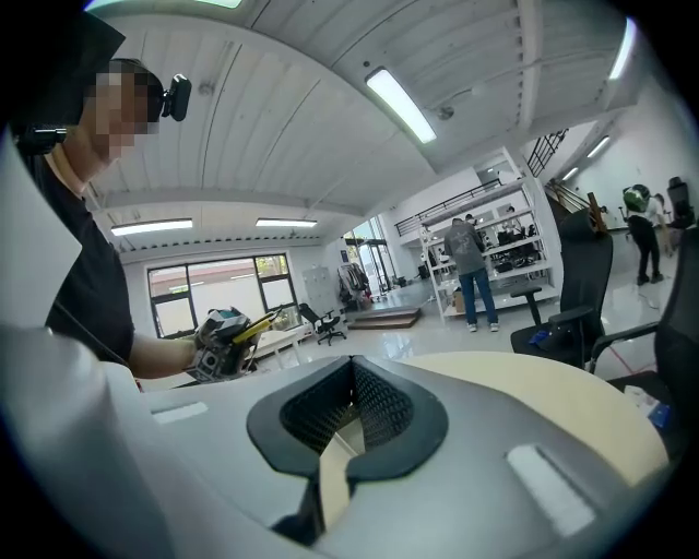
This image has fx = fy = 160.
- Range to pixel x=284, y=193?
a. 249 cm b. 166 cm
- a
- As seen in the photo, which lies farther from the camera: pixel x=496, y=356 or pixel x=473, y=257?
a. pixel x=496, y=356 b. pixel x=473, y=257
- b
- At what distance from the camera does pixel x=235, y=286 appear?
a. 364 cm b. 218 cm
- a
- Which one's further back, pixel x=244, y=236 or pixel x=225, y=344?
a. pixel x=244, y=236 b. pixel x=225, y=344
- a
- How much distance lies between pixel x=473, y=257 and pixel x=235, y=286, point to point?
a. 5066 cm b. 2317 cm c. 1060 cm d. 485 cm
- d
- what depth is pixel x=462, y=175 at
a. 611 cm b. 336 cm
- a
